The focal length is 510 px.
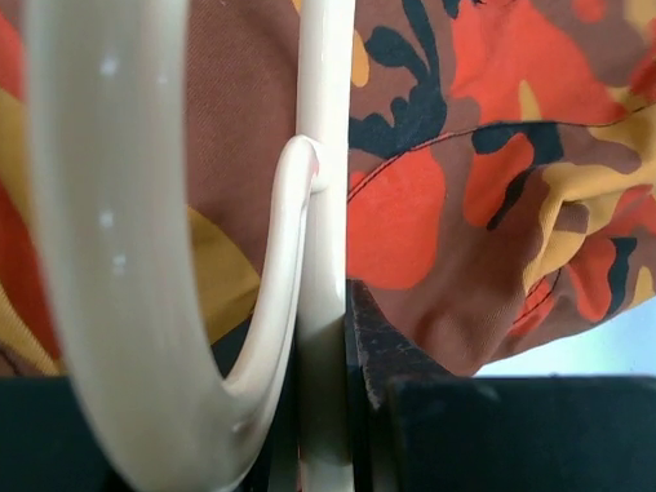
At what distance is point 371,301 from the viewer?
121 mm

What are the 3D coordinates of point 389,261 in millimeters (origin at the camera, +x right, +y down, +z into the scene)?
(22, 5, 180)

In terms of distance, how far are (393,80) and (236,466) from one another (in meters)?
0.140

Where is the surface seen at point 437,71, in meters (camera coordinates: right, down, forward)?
(0.040, -0.063, 0.180)

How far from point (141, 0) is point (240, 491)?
0.190ft

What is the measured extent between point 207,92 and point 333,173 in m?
0.055

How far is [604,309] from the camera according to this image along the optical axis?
22.5cm

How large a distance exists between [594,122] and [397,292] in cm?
14.0

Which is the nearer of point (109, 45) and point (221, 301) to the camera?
point (109, 45)

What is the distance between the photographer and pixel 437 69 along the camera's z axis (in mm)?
180

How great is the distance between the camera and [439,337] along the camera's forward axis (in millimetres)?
194

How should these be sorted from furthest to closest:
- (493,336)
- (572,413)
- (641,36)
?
(641,36) > (493,336) > (572,413)

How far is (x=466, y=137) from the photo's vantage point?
0.193m

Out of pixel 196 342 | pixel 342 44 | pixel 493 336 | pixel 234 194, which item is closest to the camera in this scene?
pixel 196 342

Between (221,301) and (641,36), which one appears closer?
(221,301)

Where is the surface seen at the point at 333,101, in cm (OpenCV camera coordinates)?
(0.1, -3.2, 11.0)

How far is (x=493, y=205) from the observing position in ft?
0.674

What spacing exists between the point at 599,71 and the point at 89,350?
265 millimetres

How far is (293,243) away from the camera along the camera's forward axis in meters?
0.102

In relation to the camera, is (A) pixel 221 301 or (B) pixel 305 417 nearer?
(B) pixel 305 417

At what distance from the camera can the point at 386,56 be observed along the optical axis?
0.166 m

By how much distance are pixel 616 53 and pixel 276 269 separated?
0.767ft

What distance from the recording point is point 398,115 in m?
0.170
